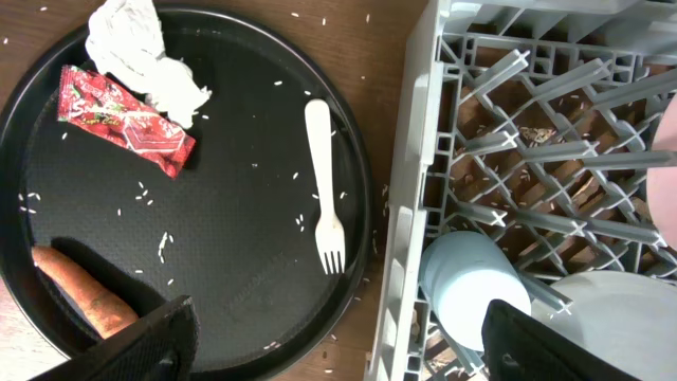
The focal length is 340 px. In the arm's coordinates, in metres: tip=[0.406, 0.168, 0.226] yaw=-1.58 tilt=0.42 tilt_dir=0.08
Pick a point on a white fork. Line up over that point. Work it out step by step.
White fork: pixel (330, 238)
Where the gripper would land: (346, 224)
Error right in the picture: about -0.014 m
Error up in the picture: about -0.012 m
Picture right, in the arm's axes = (cos(yaw), sin(yaw)) = (cos(-1.58), sin(-1.58)) = (-0.009, -1.000)
Picture up, in the arm's axes = (-sin(yaw), cos(yaw)) = (1.000, -0.009)
Move = error right * picture right + error up * picture up = -0.014 * (-0.009, -1.000) + (-0.012) * (1.000, -0.009) = (-0.012, 0.014) m
New position = tip + move = (0.406, 0.168) + (-0.012, 0.014) = (0.394, 0.182) m
Length of the move = sqrt((-0.012)^2 + 0.014^2) = 0.018 m
Lined up before the move (within 0.02 m)? 0.018 < 0.02, so yes
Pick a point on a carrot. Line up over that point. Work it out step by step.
Carrot: pixel (111, 315)
Where the gripper would land: (346, 224)
Error right in the picture: about -0.213 m
Error up in the picture: about -0.084 m
Picture right, in the arm's axes = (cos(yaw), sin(yaw)) = (cos(-1.58), sin(-1.58)) = (-0.009, -1.000)
Picture up, in the arm's axes = (-sin(yaw), cos(yaw)) = (1.000, -0.009)
Move = error right * picture right + error up * picture up = -0.213 * (-0.009, -1.000) + (-0.084) * (1.000, -0.009) = (-0.082, 0.214) m
New position = tip + move = (0.406, 0.168) + (-0.082, 0.214) = (0.324, 0.382) m
Length of the move = sqrt((-0.082)^2 + 0.214^2) = 0.229 m
Lined up before the move (within 0.02 m)? 0.229 >= 0.02, so no
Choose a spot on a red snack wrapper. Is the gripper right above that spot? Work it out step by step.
Red snack wrapper: pixel (99, 107)
Where the gripper would land: (346, 224)
Error right in the picture: about -0.232 m
Error up in the picture: about 0.109 m
Picture right, in the arm's axes = (cos(yaw), sin(yaw)) = (cos(-1.58), sin(-1.58)) = (-0.009, -1.000)
Picture up, in the arm's axes = (-sin(yaw), cos(yaw)) = (1.000, -0.009)
Move = error right * picture right + error up * picture up = -0.232 * (-0.009, -1.000) + 0.109 * (1.000, -0.009) = (0.111, 0.231) m
New position = tip + move = (0.406, 0.168) + (0.111, 0.231) = (0.517, 0.399) m
Length of the move = sqrt(0.111^2 + 0.231^2) = 0.256 m
Lined up (within 0.02 m)? 0.256 >= 0.02, so no
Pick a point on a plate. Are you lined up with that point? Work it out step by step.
Plate: pixel (240, 255)
Where the gripper would land: (346, 224)
Error right in the picture: about -0.101 m
Error up in the picture: about -0.032 m
Picture right, in the arm's axes = (cos(yaw), sin(yaw)) = (cos(-1.58), sin(-1.58)) = (-0.009, -1.000)
Picture up, in the arm's axes = (-sin(yaw), cos(yaw)) = (1.000, -0.009)
Move = error right * picture right + error up * picture up = -0.101 * (-0.009, -1.000) + (-0.032) * (1.000, -0.009) = (-0.031, 0.101) m
New position = tip + move = (0.406, 0.168) + (-0.031, 0.101) = (0.375, 0.269) m
Length of the move = sqrt((-0.031)^2 + 0.101^2) = 0.106 m
Lined up (within 0.02 m)? 0.106 >= 0.02, so no
